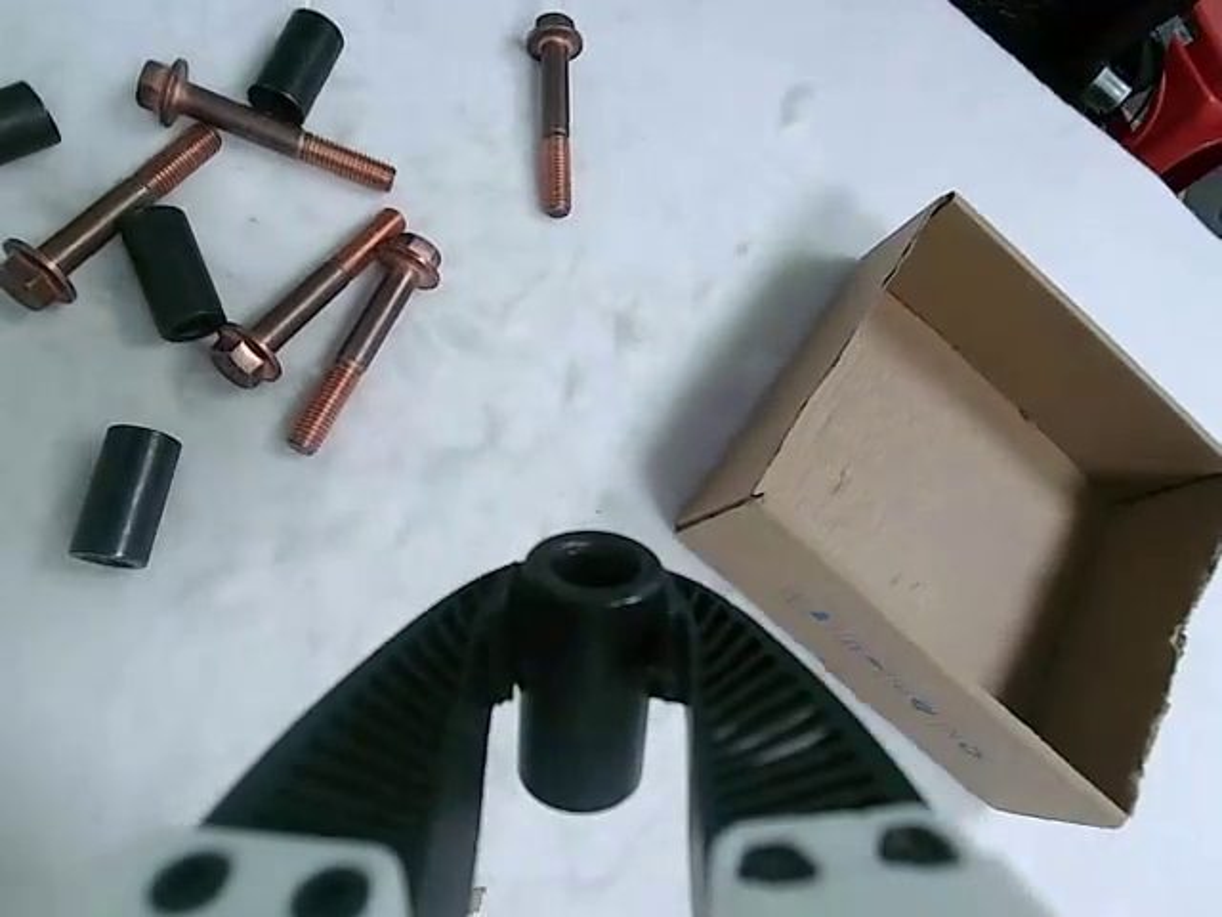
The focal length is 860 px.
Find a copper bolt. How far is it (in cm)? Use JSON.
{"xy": [409, 256], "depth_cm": 25.9}
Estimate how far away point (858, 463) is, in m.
0.31
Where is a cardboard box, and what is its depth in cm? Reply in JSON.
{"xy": [965, 501], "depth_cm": 32.3}
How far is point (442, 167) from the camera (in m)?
0.29
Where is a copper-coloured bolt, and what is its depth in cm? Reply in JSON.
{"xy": [167, 94], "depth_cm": 24.5}
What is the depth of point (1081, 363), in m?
0.32
